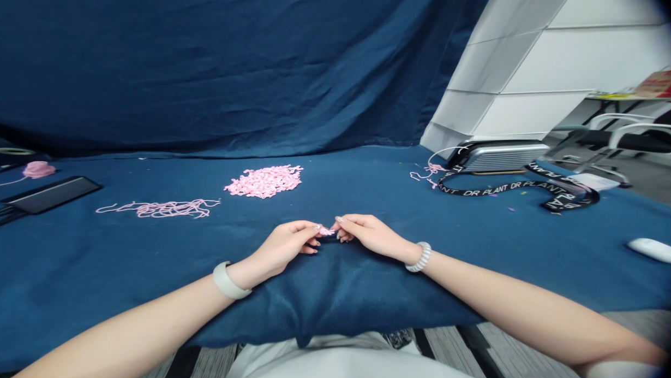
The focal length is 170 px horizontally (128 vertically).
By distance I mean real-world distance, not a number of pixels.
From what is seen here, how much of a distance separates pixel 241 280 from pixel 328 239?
0.511 feet

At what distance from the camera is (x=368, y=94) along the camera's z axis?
1.745 feet

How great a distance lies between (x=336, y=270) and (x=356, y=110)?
591 millimetres

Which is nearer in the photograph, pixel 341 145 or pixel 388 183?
pixel 388 183

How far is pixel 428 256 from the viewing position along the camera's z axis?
9.18 inches

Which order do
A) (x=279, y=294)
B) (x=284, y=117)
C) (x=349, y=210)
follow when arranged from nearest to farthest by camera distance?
(x=279, y=294)
(x=349, y=210)
(x=284, y=117)

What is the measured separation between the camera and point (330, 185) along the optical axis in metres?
0.47

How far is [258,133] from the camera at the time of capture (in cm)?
60.5

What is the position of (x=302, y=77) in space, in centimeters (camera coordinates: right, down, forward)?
(-9.6, -43.2, 49.0)

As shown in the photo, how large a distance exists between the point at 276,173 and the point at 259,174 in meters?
0.05

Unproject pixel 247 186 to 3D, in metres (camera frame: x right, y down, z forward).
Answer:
(-0.235, -0.008, 0.445)

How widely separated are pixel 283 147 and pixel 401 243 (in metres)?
0.56

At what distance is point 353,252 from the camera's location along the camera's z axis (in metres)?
0.29

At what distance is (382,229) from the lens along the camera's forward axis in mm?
261

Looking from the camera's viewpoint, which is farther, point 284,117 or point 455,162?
point 284,117

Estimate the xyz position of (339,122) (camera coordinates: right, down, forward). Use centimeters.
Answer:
(1.3, -30.0, 58.0)

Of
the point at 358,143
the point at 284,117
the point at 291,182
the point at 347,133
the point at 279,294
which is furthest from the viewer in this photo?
the point at 358,143

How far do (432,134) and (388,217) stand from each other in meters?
0.53

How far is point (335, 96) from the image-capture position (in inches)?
21.03

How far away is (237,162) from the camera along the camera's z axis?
603mm

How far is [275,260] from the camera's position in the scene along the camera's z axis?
0.22 metres

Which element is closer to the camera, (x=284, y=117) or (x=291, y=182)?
(x=291, y=182)

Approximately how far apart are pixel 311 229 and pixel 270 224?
0.416ft
